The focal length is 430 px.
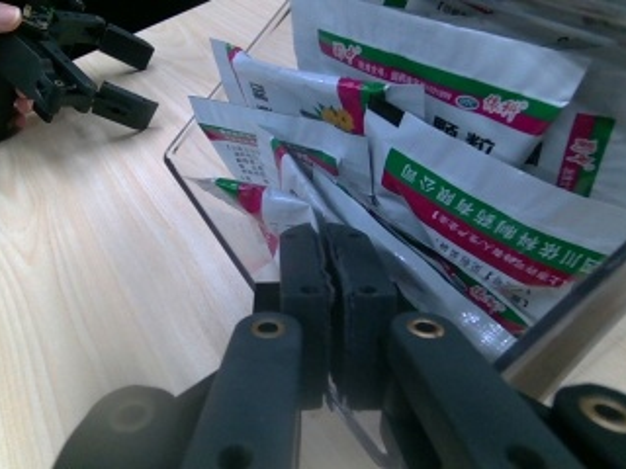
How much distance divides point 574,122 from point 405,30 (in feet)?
0.136

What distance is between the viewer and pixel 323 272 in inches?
3.44

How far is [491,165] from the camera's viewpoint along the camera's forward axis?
9.5 centimetres

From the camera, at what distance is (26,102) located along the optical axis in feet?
0.994

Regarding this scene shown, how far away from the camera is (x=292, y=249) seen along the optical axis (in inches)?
3.69

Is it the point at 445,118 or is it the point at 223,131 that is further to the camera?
the point at 223,131

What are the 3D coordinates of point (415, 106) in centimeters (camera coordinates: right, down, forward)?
(2.4, -3.0, 10.2)

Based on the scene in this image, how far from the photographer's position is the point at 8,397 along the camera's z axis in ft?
0.598

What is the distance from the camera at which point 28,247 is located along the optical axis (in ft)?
0.793

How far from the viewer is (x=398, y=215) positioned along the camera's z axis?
98 millimetres

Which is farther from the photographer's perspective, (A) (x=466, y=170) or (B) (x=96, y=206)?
(B) (x=96, y=206)

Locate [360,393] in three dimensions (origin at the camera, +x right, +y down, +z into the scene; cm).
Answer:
(0.9, 3.0, 8.0)

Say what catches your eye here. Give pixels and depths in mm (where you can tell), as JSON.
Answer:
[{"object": "clear plastic bin", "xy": [206, 212]}, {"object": "pale wooden table", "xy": [44, 294], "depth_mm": 218}]

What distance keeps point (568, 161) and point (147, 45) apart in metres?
0.354

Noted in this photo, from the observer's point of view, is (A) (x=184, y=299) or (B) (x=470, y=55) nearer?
(B) (x=470, y=55)

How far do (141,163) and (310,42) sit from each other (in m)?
0.200

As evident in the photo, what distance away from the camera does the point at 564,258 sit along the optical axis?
9.7cm
